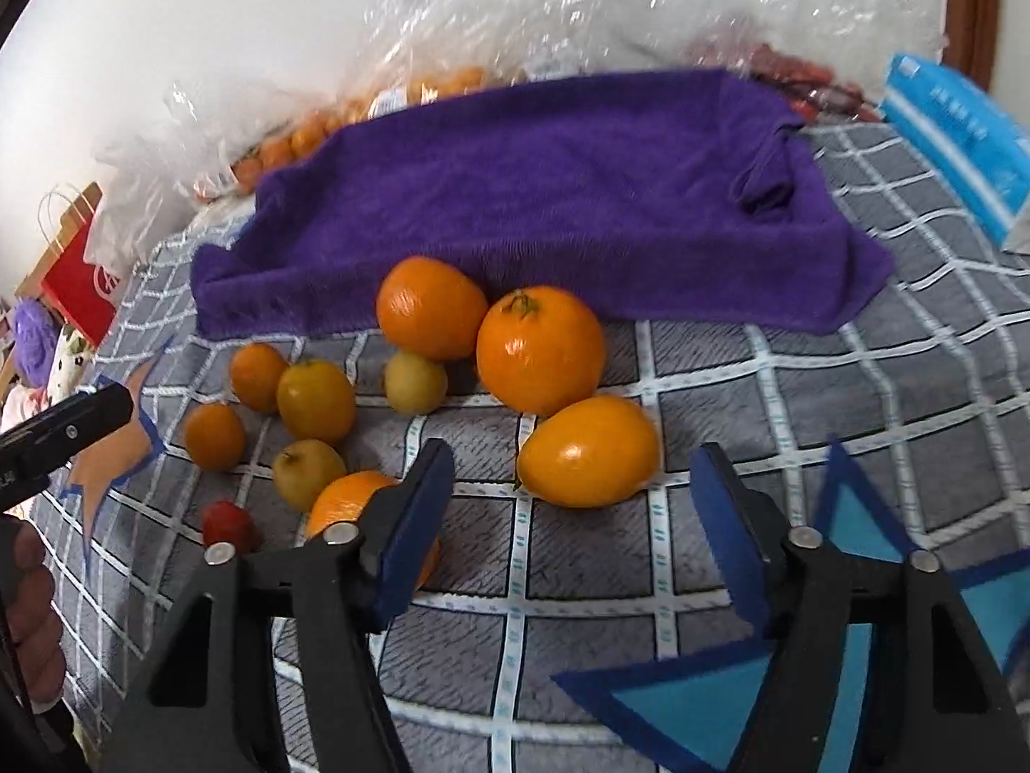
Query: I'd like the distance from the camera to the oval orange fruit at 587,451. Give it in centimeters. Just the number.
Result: 11.6
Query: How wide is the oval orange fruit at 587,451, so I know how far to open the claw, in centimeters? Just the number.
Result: 4.3
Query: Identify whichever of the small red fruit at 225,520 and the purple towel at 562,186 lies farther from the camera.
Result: purple towel
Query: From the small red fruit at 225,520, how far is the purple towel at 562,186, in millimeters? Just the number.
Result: 234
